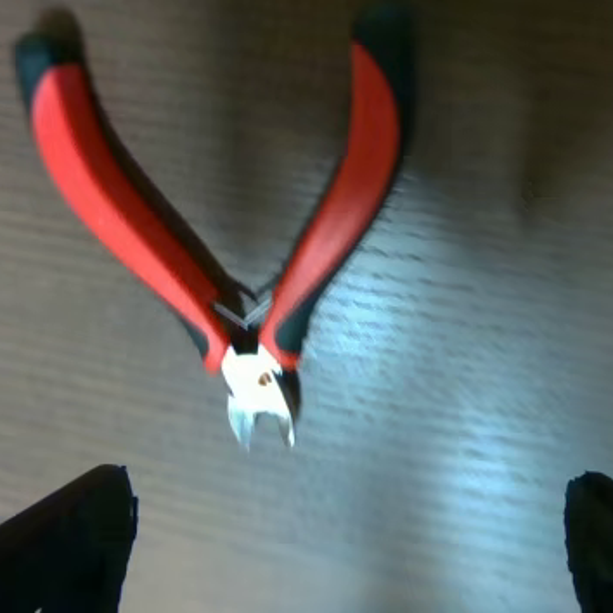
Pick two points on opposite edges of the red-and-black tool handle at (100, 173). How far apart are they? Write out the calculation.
Physical span ≈ 8.3 cm
Edge pixels: (23, 37), (213, 371)
Span in pixels = √((213 - 23)² + (371 - 37)²) = 384 px
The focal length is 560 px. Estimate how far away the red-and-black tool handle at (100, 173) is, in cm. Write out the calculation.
Distance from the camera = focal length × physical span / span in pixels = 560 × 8.3 / 384 = 12.1 cm
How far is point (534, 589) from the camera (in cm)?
17.0
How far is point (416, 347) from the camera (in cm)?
14.2
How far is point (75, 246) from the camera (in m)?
0.144
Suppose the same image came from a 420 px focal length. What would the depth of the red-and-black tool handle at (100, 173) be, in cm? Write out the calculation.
Distance from the camera = focal length × physical span / span in pixels = 420 × 8.3 / 384 = 9.1 cm
